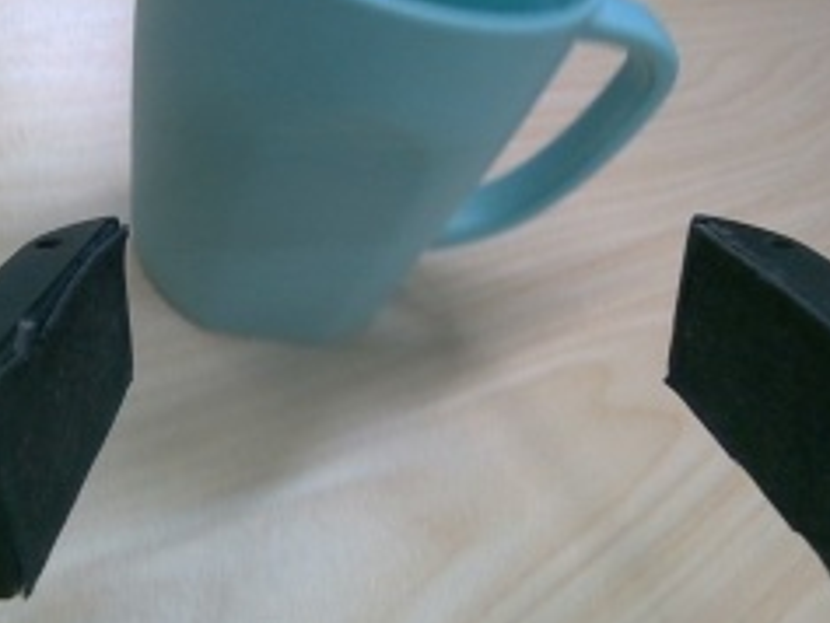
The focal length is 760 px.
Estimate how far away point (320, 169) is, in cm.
13.7
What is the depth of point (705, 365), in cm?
9.3
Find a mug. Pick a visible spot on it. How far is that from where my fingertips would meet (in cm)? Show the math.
Where the fingertips would meet: pixel (391, 264), depth ≈ 11.4 cm
Mug: pixel (337, 96), depth ≈ 12.2 cm
Ahead = object depth - fingertip depth = 12.2 - 11.4 = 0.8 cm
Right of the fingertips ≈ -0.8 cm
Down from the fingertips ≈ -2.6 cm
Total distance = sqrt(ahead^2 + right^2 + down^2) = sqrt(0.8^2 + (-0.8)^2 + (-2.6)^2) = 2.8 cm
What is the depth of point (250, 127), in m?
0.13
